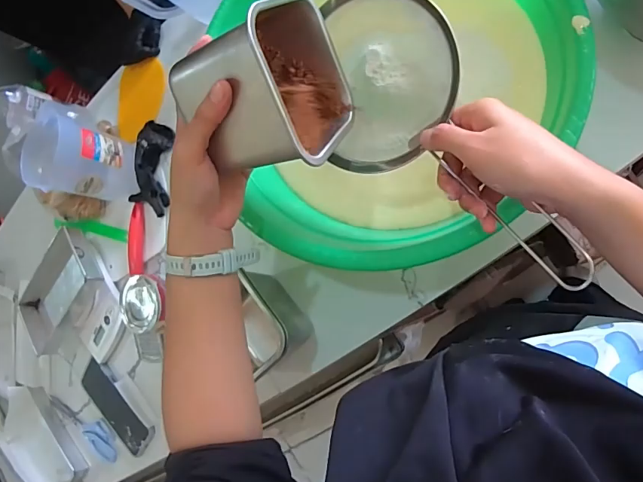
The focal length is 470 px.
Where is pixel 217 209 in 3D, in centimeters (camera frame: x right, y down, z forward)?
(-8.0, -2.4, 35.2)

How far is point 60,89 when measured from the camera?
1.615 meters

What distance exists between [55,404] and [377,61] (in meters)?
0.805

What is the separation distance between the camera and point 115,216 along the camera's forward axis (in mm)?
669

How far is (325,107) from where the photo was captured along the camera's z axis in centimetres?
37.4

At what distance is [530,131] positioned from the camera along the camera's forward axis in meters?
0.264

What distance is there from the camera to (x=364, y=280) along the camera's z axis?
51.2cm

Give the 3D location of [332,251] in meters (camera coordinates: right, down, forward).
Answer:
(0.009, 0.009, 0.383)

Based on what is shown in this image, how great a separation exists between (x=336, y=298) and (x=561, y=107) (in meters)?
0.314

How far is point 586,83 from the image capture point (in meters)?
0.309

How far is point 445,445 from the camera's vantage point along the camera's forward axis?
19.4 centimetres

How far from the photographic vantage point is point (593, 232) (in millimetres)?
256

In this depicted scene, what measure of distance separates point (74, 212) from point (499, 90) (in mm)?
635

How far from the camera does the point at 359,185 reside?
455 mm

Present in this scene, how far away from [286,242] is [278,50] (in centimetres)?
16.4

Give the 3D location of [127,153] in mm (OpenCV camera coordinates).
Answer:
(-289, -124, 635)
